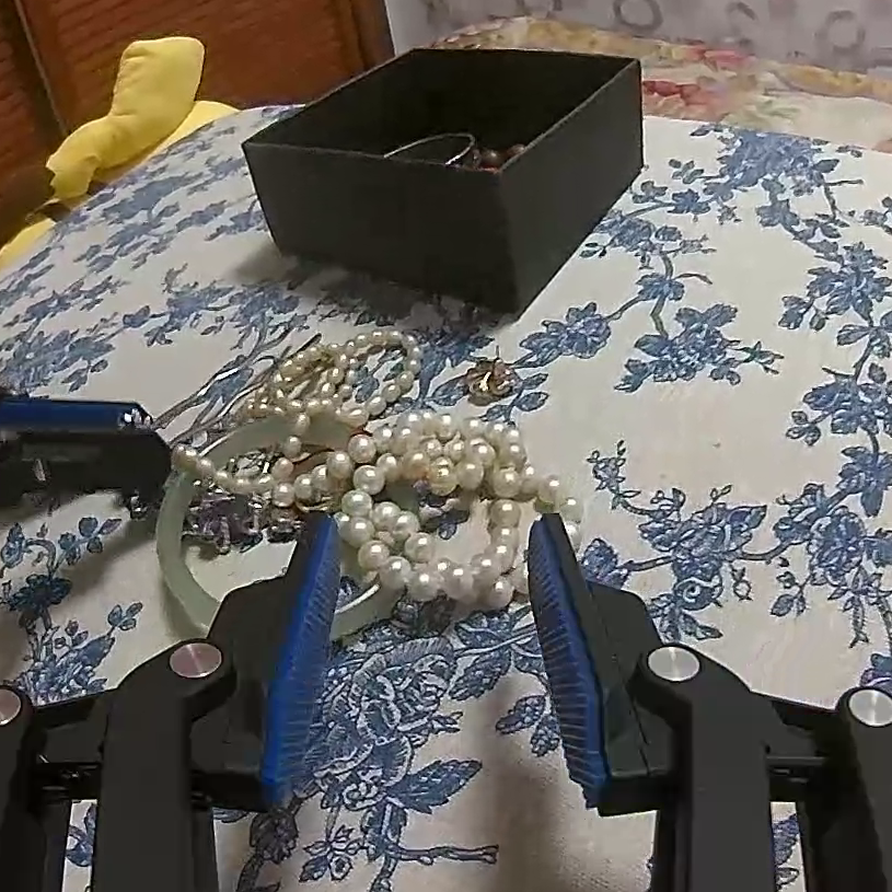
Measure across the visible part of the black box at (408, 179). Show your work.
Physical span ~ 16.3 cm
Edge pixels: (252, 177), (630, 183)
Span in the image = sqrt((630 - 252)**2 + (183 - 177)**2) = 378 px
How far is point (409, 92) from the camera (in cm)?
33.9
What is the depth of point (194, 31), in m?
0.986
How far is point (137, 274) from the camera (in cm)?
32.3
